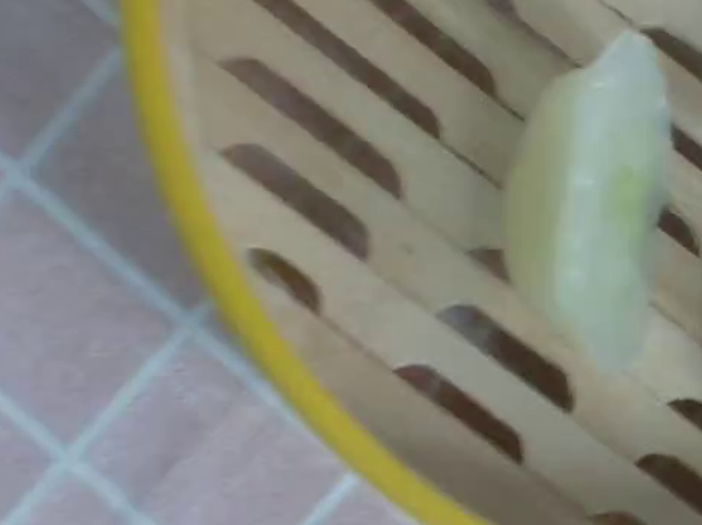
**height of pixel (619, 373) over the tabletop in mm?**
25 mm

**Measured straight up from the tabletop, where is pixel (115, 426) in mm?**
0 mm

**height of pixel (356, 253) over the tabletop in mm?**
22 mm

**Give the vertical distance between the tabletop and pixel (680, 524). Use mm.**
24 mm

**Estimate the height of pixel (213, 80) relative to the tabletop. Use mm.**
26 mm

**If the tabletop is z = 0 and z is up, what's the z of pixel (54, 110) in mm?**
0 mm

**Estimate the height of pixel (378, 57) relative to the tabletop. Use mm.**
26 mm

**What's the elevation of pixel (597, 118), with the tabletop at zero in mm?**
48 mm

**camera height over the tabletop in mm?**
299 mm

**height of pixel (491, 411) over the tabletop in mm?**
24 mm

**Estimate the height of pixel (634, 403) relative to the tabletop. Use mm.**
24 mm

